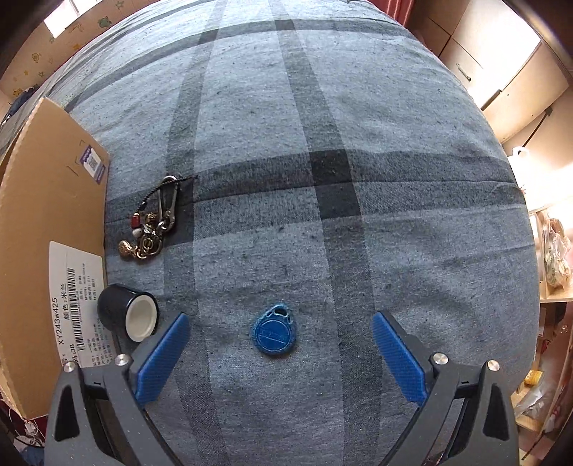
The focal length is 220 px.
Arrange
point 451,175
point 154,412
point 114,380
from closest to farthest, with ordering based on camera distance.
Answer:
point 114,380, point 154,412, point 451,175

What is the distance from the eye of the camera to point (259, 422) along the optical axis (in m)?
0.119

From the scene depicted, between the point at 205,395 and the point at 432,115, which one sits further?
the point at 432,115

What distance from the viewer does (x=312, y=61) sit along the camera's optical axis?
177 mm

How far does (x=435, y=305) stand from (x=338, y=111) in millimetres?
173

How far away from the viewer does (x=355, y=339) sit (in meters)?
0.128

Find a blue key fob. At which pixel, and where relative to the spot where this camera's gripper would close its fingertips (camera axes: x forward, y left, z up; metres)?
(274, 332), offset (0.000, 0.006, -0.015)

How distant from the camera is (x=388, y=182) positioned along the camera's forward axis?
14.7cm

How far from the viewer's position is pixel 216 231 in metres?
0.146

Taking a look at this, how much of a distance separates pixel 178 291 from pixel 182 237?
0.126 ft

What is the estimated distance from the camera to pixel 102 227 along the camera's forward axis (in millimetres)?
148

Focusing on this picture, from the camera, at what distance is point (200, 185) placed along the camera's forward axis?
153 mm

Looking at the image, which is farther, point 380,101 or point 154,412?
point 380,101

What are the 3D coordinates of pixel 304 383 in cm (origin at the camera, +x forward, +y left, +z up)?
(12.5, -1.4, -8.8)

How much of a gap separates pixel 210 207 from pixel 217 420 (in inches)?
6.21

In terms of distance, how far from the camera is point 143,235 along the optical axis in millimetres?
145

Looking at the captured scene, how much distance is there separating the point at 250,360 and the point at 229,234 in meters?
0.085

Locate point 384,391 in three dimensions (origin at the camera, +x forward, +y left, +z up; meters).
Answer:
(0.120, -0.072, -0.101)
